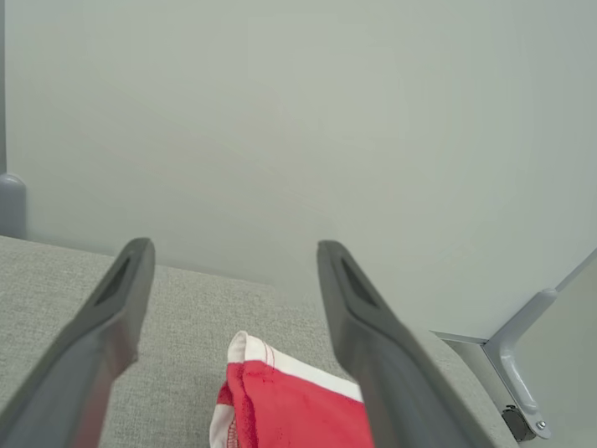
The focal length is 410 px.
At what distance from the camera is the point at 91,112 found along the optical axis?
1.586 ft

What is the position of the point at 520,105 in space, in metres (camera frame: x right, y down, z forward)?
(0.295, -0.161, 0.613)

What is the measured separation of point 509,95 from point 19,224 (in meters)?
0.710

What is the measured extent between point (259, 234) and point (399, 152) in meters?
0.236

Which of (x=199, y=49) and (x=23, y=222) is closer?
(x=199, y=49)

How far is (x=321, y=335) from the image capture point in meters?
0.348

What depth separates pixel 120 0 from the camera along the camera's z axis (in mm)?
420

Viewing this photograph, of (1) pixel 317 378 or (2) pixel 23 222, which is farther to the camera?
(2) pixel 23 222

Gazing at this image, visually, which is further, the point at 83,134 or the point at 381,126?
the point at 381,126

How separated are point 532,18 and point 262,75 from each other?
33.0 centimetres

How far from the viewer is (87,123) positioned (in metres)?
0.490

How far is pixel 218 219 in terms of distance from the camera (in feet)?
2.041

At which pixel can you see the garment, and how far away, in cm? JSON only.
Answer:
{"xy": [289, 436], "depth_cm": 18.6}

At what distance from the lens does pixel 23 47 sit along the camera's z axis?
422 millimetres

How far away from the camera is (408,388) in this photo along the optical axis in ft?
0.240

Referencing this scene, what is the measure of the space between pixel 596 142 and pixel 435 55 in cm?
30.8

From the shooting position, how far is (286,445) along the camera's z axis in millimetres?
182

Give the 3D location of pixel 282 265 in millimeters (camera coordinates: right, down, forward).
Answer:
(-27, 71, 705)
